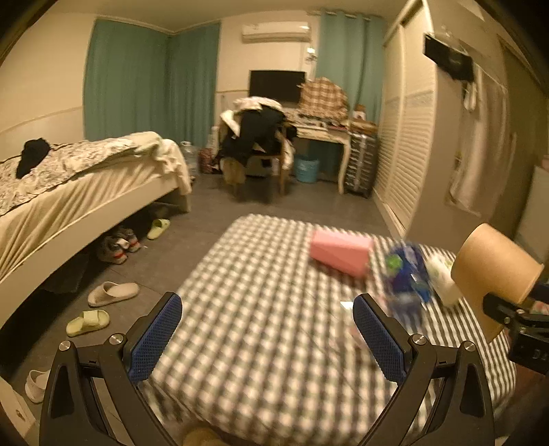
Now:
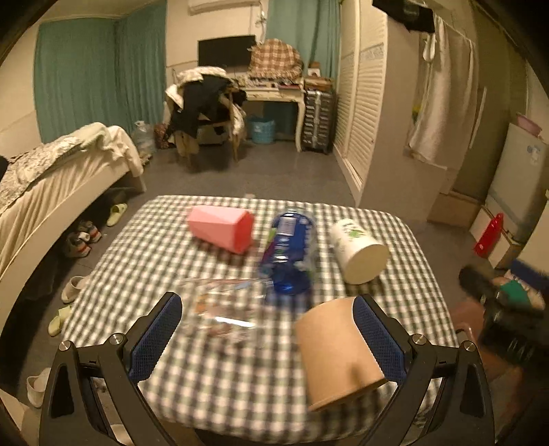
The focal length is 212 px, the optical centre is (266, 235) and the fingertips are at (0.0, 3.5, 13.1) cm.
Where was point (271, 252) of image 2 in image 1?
[402, 278]
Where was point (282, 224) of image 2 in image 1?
[406, 254]
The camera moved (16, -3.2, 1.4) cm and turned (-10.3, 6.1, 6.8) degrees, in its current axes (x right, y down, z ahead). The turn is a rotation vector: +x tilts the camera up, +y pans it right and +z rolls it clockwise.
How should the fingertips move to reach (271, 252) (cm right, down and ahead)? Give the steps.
In image 1: (402, 278)
Lens distortion: too large to triangulate
Estimated depth ≈ 24.2 cm
Right of the camera = (x - centre x) × depth / focal length = (271 - 266) × 24.2 / 212 = 0.6 cm
Down from the camera = (y - centre y) × depth / focal length = (252 - 235) × 24.2 / 212 = 1.9 cm
From the fingertips = (right, down, depth) - fingertips = (0.6, 1.9, 24.2) - (0.0, 3.5, 13.1) = (0.6, -1.6, 11.1) cm
Would closing now pinch that exact spot? no
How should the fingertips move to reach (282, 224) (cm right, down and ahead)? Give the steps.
In image 1: (406, 254)
Lens distortion: too large to triangulate
Estimated depth ≈ 27.3 cm
Right of the camera = (x - centre x) × depth / focal length = (282 - 266) × 27.3 / 212 = 2.1 cm
Down from the camera = (y - centre y) × depth / focal length = (224 - 235) × 27.3 / 212 = -1.4 cm
From the fingertips = (right, down, depth) - fingertips = (2.1, -1.4, 27.3) - (0.0, 3.5, 13.1) = (2.1, -4.9, 14.2) cm
Would closing now pinch that exact spot? no
